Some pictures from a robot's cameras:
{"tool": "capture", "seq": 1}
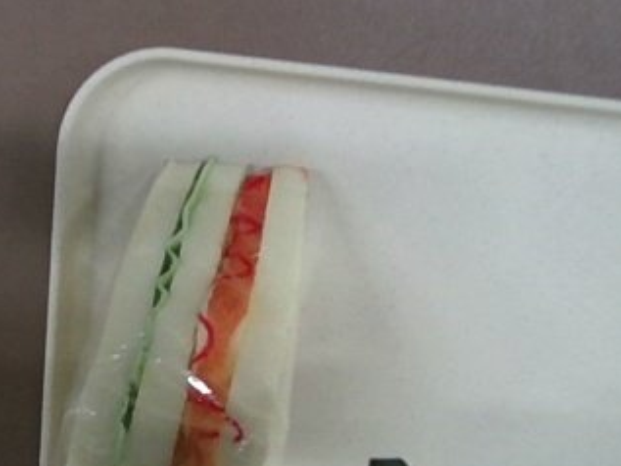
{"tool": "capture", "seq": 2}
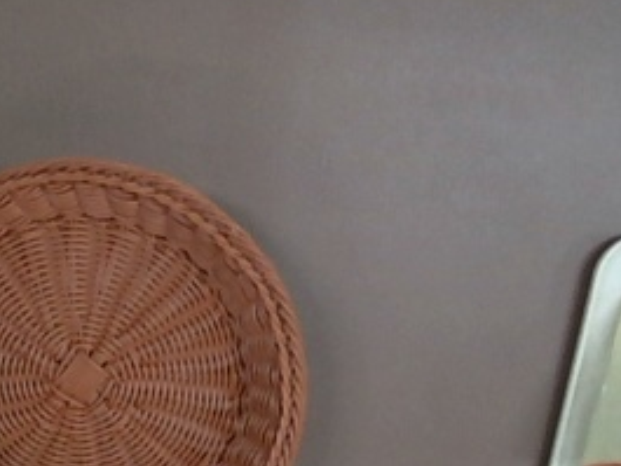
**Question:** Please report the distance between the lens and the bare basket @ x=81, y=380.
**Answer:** roughly 599mm

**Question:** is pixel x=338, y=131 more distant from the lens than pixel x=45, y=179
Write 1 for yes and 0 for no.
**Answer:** 1

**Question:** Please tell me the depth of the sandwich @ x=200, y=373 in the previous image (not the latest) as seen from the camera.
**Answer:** roughly 211mm

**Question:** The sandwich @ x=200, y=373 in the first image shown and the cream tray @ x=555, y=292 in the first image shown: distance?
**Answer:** roughly 120mm

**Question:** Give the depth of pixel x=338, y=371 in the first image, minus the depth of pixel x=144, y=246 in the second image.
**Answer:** -337mm

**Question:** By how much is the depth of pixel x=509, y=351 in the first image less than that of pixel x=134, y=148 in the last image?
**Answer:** 354mm

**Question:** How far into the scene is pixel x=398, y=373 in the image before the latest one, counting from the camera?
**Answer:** roughly 262mm

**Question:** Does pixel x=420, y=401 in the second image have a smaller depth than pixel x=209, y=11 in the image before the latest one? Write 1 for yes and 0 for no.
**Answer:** 0

